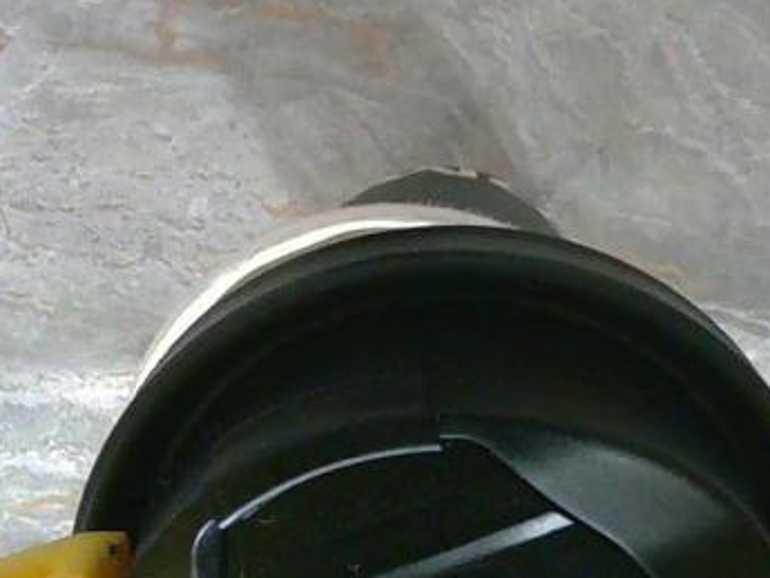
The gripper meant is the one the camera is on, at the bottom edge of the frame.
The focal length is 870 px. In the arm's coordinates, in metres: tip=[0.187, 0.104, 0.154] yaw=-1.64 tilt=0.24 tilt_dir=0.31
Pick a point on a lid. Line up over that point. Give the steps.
Lid: pixel (451, 489)
Spot straight below the gripper: (452, 574)
Error right in the picture: about 0.002 m
Error up in the picture: about 0.017 m
Picture right, in the arm's axes = (cos(yaw), sin(yaw)) = (cos(-1.64), sin(-1.64)) = (-0.069, -0.998)
Picture up, in the arm's axes = (-sin(yaw), cos(yaw)) = (0.998, -0.069)
Move = error right * picture right + error up * picture up = 0.002 * (-0.069, -0.998) + 0.017 * (0.998, -0.069) = (0.017, -0.003) m
Target = tip + move = (0.187, 0.104) + (0.017, -0.003) = (0.204, 0.101) m
Length of the move = sqrt(0.017^2 + (-0.003)^2) = 0.017 m
Lined up before moving (within 0.02 m)? 0.017 < 0.02, so yes
